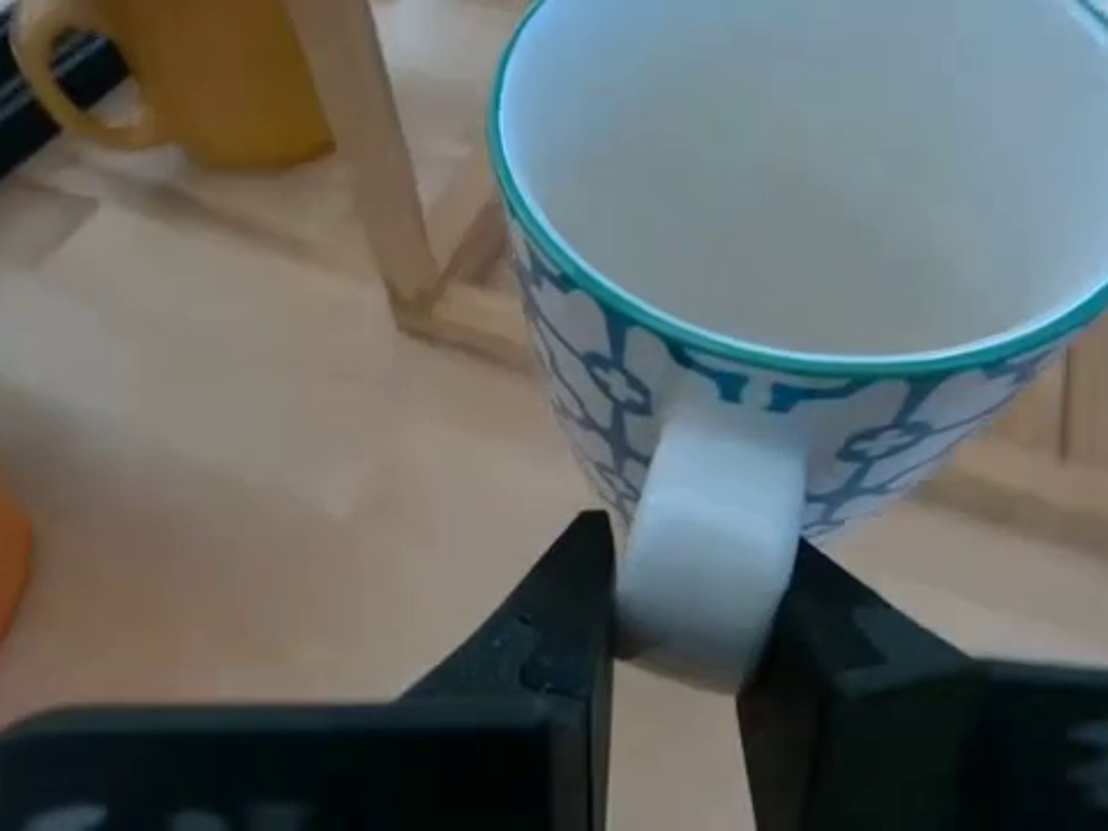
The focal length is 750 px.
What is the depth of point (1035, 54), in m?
0.101
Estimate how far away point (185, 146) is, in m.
0.338
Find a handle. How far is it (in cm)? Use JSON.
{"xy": [716, 522], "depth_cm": 7.7}
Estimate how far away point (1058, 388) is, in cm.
27.2
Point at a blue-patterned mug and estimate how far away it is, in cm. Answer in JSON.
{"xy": [841, 188], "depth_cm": 12.2}
